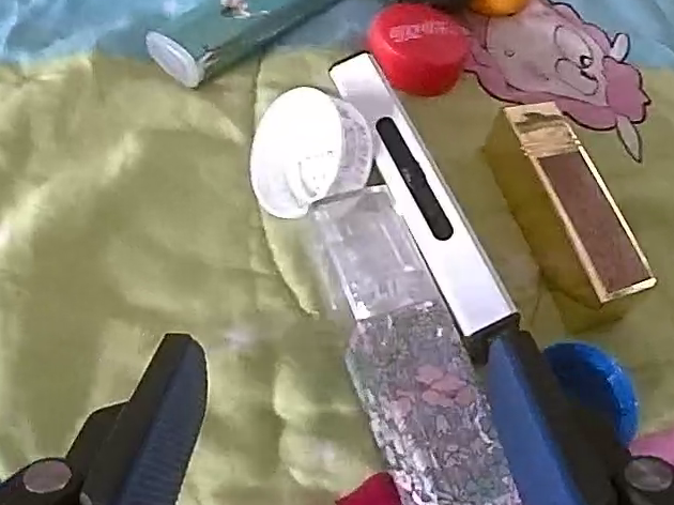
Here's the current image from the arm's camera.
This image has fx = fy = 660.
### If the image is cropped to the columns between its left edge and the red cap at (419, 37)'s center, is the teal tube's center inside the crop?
Yes

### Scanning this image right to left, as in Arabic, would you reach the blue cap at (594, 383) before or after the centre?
Before

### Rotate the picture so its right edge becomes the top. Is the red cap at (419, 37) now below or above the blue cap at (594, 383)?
Below

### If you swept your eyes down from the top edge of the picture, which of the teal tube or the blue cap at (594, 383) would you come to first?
The teal tube

